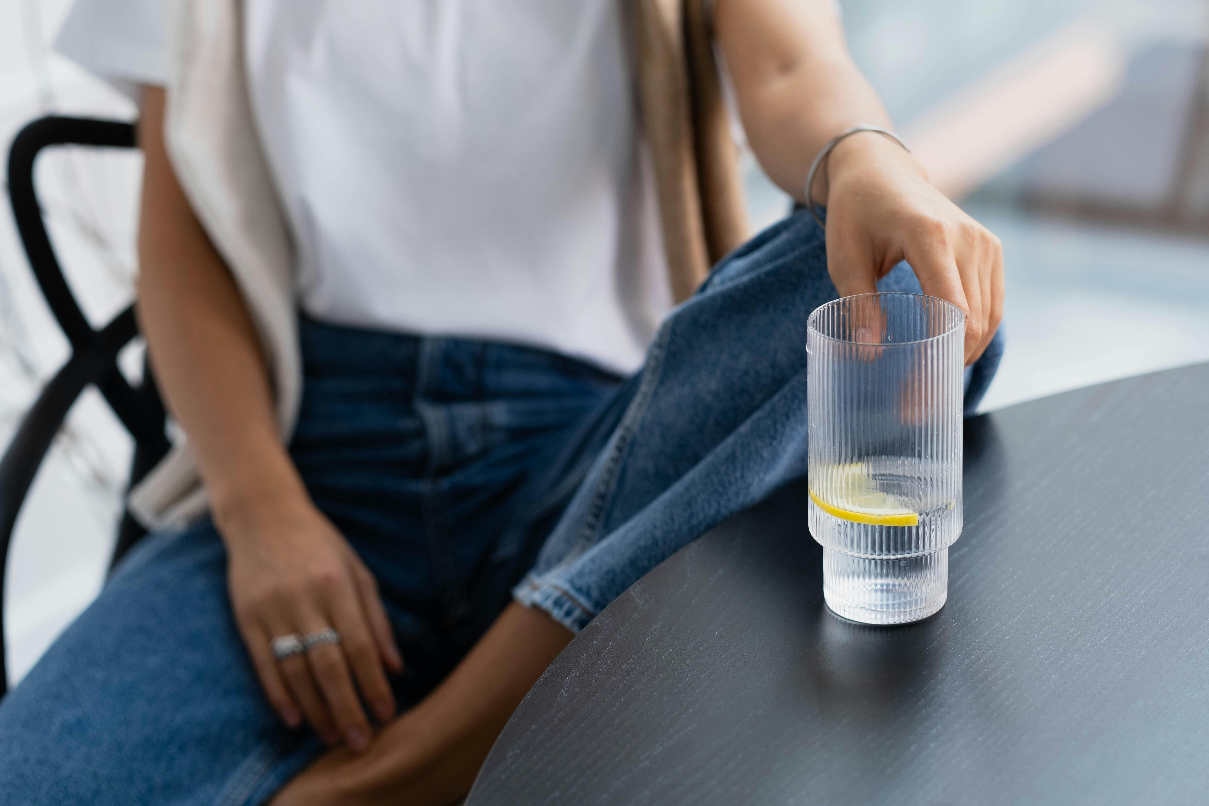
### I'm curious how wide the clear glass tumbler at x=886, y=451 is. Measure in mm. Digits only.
60

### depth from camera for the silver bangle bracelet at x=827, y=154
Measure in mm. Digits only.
785

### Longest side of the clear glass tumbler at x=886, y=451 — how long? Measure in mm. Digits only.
131

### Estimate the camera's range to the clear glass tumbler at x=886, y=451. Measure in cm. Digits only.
63.4

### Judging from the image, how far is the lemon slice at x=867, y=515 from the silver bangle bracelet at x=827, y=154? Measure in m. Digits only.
0.224

